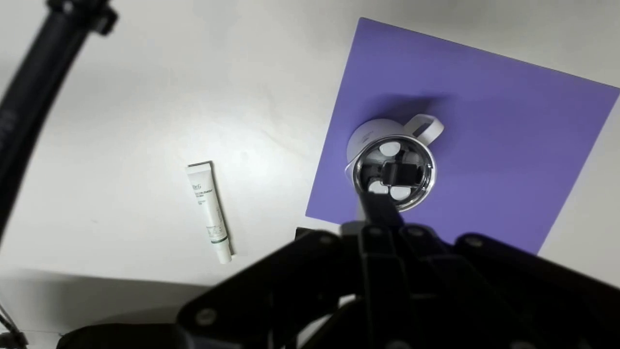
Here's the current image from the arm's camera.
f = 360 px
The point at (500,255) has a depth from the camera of 113 mm.
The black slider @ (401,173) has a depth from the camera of 368 mm.
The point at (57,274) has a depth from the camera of 533 mm.
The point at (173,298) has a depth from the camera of 540 mm.
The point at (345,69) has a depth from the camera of 427 mm.
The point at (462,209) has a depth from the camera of 479 mm.
